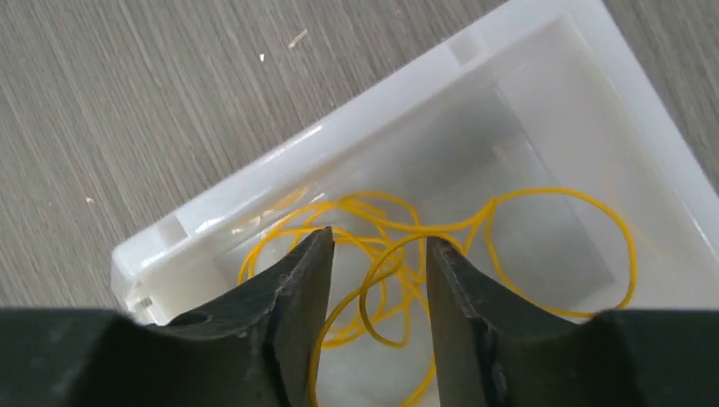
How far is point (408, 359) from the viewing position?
18.8 centimetres

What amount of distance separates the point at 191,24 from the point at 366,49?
0.259 feet

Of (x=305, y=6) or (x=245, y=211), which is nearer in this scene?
(x=245, y=211)

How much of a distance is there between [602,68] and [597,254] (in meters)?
0.102

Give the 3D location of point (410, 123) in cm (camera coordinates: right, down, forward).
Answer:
(2.2, -3.4, 18.1)

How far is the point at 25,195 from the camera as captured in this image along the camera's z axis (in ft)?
0.674

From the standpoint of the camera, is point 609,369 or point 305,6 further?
point 305,6

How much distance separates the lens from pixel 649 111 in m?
0.103

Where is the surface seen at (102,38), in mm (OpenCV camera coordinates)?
(-115, -74, 198)

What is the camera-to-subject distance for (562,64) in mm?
177

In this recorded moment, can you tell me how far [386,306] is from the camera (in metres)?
0.187

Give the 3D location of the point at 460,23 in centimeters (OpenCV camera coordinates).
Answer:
(4.4, -7.8, 18.1)

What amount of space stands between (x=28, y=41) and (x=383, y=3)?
0.162m

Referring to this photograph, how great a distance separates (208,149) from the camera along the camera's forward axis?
196mm

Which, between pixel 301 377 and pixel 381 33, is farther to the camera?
pixel 381 33

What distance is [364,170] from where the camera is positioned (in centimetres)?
18.5

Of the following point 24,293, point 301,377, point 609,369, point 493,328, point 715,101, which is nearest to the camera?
point 609,369

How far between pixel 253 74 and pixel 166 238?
0.099 m

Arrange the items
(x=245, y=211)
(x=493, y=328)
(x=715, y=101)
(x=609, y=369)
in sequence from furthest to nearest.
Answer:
(x=715, y=101), (x=245, y=211), (x=493, y=328), (x=609, y=369)

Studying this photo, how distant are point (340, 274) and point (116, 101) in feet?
0.418

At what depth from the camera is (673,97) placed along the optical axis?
17.4 cm

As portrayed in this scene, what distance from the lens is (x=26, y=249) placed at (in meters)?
0.207

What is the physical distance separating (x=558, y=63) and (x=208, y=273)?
0.175m
